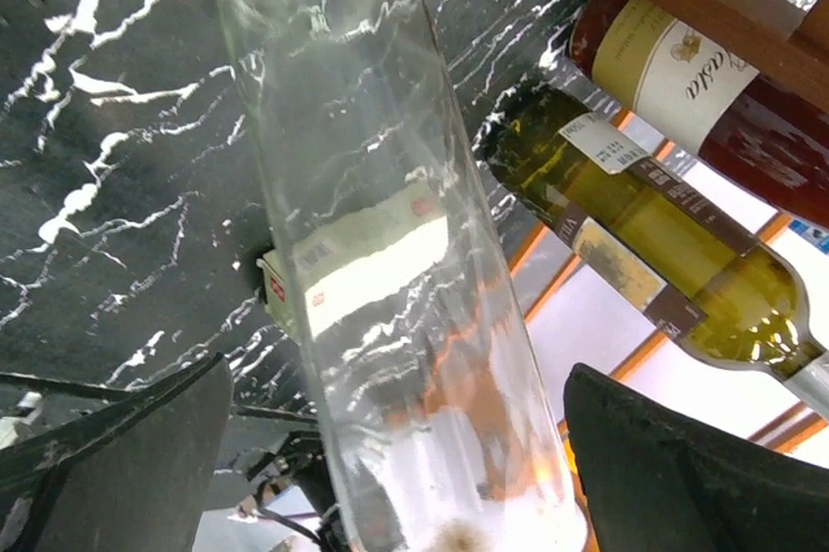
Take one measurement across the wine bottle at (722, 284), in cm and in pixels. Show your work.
Actual size ≈ 6.9 cm
Edges: (676, 341), (758, 241)
Size in pixels = √((758 − 676)² + (341 − 241)²) = 129 px
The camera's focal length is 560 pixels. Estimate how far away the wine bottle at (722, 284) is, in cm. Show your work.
Distance = focal length × actual size ÷ size in pixels = 560 × 6.9 ÷ 129 = 30.0 cm
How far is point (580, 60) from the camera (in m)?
0.347
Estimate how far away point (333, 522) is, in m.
0.589
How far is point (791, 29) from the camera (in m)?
0.227
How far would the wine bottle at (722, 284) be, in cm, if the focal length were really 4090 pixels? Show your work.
Distance = focal length × actual size ÷ size in pixels = 4090 × 6.9 ÷ 129 = 218.8 cm
